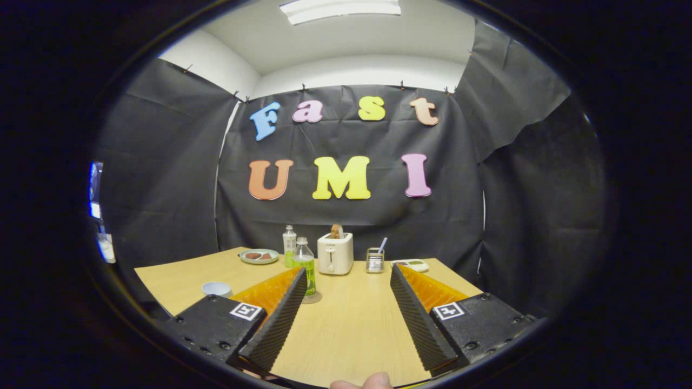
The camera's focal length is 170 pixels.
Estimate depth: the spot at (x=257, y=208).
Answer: Approximately 100.5 cm.
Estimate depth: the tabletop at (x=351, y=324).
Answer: Approximately 30.1 cm.
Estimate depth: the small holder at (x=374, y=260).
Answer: Approximately 68.9 cm.
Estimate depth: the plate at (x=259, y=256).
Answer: Approximately 75.5 cm.
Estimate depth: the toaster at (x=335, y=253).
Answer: Approximately 64.8 cm.
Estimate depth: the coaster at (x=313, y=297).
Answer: Approximately 44.1 cm.
